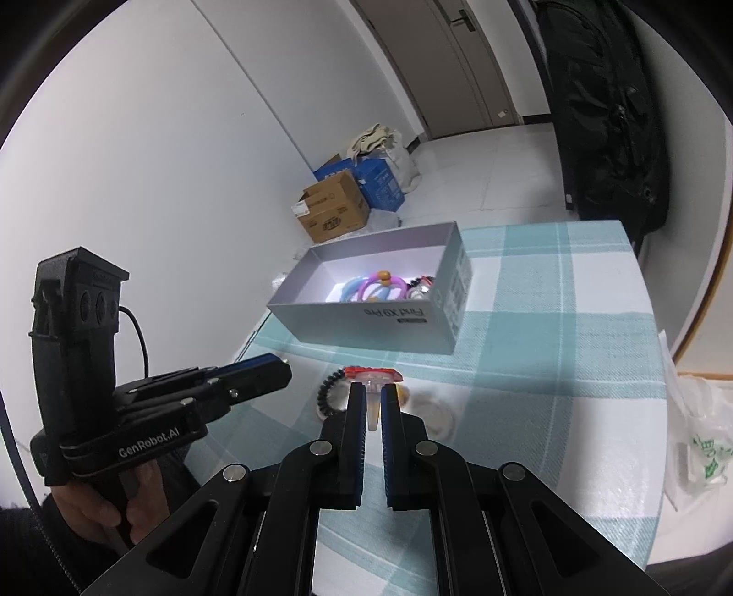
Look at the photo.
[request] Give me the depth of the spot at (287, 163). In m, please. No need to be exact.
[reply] 1.14 meters from the camera.
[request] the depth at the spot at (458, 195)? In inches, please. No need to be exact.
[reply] Approximately 49 inches.
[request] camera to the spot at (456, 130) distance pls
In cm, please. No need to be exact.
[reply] Approximately 195 centimeters.
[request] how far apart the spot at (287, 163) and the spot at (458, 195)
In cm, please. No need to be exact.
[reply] The distance is about 84 centimeters.
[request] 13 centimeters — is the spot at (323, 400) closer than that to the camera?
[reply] No
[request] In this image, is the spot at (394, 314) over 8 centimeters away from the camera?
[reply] Yes
